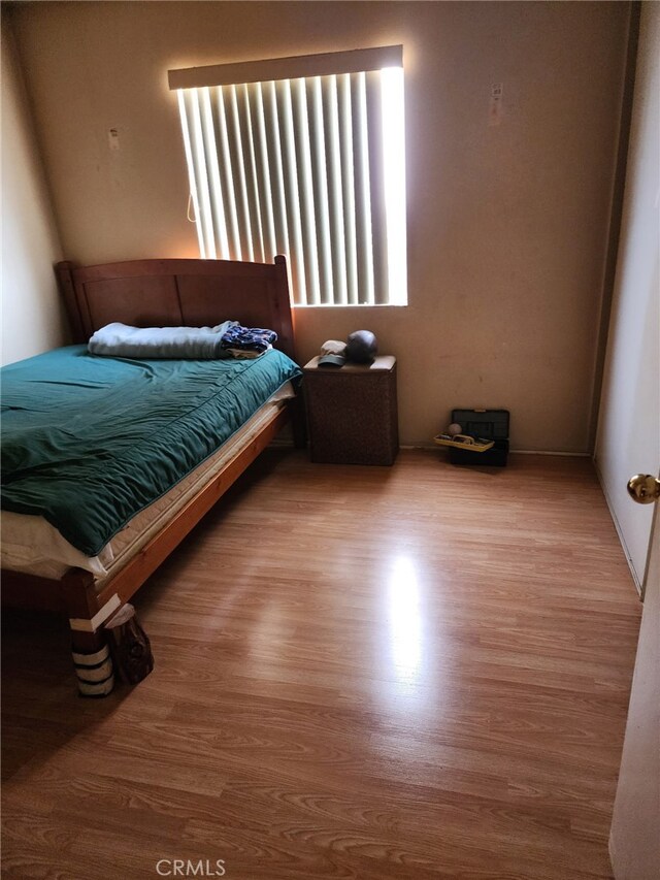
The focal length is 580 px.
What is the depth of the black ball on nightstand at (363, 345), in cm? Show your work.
Endpoints: (361, 330), (361, 365)
Actual span: about 18.9 cm
Apparent span = 365 - 330 = 35 px
Distance = focal length * actual span / apparent span = 580 * 18.9 / 35 = 313.2 cm
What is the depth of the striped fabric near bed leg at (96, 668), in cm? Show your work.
Endpoints: (91, 653), (98, 697)
Actual span: about 13.8 cm
Apparent span = sqrt((98 - 91)^2 + (697 - 653)^2) = 45 px
Distance = focal length * actual span / apparent span = 580 * 13.8 / 45 = 177.9 cm
